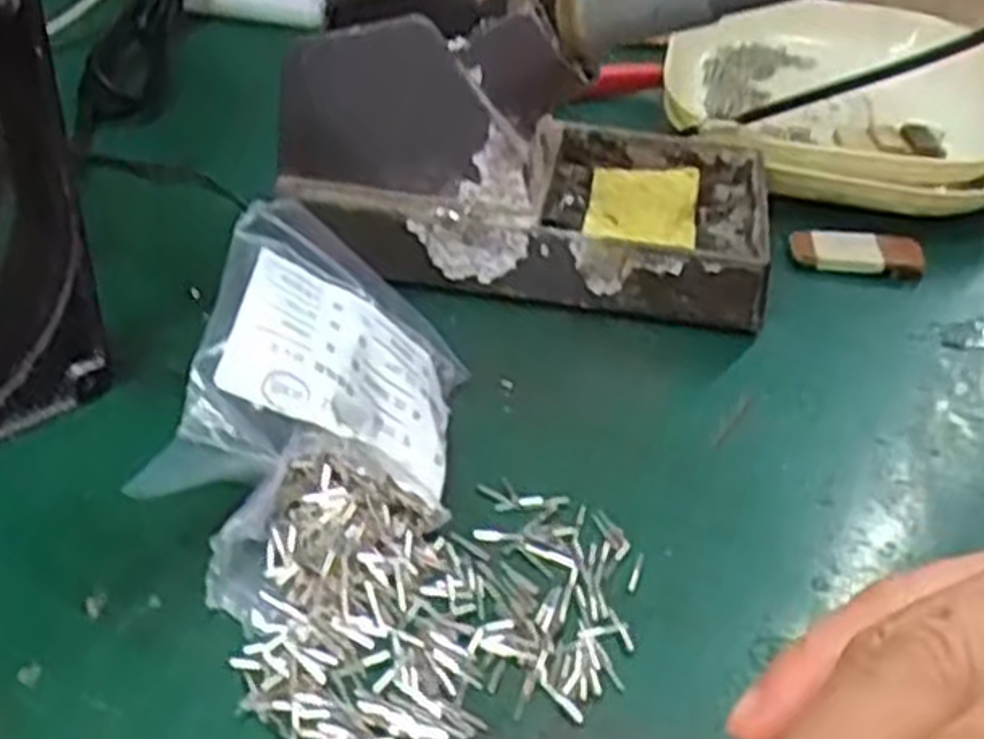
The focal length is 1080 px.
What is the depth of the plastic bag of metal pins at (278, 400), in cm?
26.2
